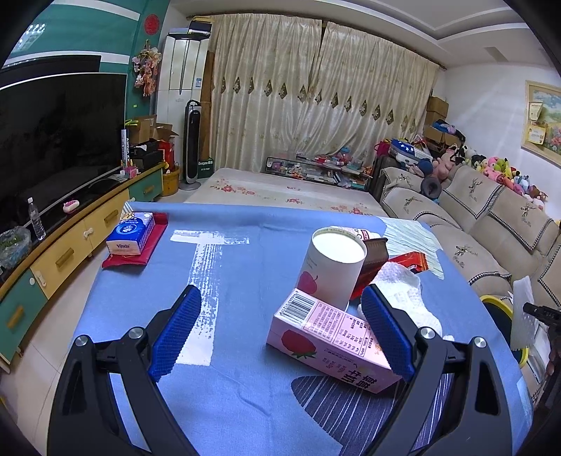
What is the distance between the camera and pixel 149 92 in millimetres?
1587

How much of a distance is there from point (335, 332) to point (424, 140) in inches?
116.15

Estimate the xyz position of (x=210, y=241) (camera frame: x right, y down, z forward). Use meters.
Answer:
(-0.100, 0.015, 0.301)

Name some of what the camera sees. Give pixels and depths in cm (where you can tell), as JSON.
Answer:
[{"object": "red wrapper", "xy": [410, 261], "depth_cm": 22.5}, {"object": "bin", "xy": [497, 304]}, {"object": "TV cabinet", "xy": [69, 241]}, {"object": "blue tissue pack", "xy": [129, 232], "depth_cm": 23.6}, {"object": "blue tablecloth", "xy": [245, 266], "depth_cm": 27.1}, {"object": "brown box", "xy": [373, 260], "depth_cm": 23.1}]

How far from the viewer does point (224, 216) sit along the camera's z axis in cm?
33.5

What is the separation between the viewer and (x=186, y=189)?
2.16 metres

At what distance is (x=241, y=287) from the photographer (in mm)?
241

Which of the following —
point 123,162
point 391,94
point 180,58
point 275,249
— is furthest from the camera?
point 391,94

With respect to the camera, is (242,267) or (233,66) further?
(233,66)

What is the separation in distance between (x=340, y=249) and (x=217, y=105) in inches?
110.98

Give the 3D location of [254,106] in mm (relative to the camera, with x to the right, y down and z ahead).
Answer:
(-302, -1553, 2350)

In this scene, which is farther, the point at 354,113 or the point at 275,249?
the point at 354,113

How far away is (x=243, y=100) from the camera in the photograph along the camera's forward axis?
2308 mm

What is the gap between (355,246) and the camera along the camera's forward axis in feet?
0.64

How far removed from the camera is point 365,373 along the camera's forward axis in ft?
0.45

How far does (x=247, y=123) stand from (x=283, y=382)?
2784 millimetres

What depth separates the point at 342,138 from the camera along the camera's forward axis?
2.54 m

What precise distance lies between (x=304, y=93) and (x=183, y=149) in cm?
158.8
